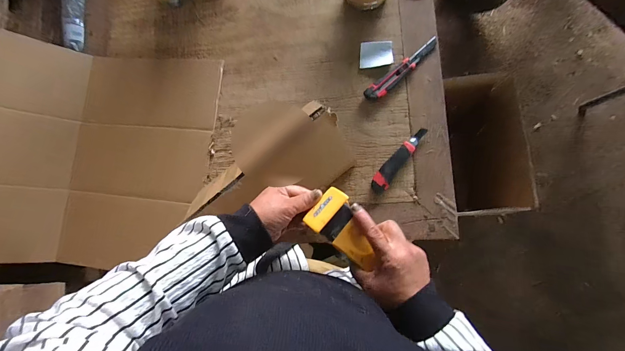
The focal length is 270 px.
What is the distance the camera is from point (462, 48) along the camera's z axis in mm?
1204

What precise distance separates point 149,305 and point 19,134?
0.814 m

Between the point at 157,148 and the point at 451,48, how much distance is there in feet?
4.186

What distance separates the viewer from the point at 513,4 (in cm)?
120.2

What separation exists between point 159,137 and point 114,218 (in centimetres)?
28.7

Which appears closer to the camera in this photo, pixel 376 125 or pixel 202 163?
pixel 376 125

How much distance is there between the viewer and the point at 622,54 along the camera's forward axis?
1083mm

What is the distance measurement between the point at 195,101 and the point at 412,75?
573mm

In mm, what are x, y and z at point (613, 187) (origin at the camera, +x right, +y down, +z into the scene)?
(1301, 50, 1179)

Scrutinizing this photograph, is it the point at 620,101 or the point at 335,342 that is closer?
the point at 335,342

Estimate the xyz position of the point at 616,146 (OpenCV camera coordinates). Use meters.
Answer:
(1.245, -0.118, 1.120)

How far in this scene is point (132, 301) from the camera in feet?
0.916

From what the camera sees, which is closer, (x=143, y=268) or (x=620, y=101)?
(x=143, y=268)

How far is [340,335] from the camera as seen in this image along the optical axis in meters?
0.224

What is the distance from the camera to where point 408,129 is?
2.127 ft

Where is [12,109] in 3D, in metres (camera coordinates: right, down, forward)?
(-0.790, -0.173, 0.720)

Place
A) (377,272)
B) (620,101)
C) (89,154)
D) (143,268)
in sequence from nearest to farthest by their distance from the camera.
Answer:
(143,268) → (377,272) → (89,154) → (620,101)

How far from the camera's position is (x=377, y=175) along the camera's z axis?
0.643 m

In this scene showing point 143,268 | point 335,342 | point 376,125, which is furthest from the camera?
point 376,125

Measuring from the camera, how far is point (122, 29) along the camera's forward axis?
776mm

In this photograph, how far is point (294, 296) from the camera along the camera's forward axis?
0.262m

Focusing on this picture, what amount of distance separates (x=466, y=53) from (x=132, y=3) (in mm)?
1251

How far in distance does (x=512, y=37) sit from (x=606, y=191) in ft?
2.558
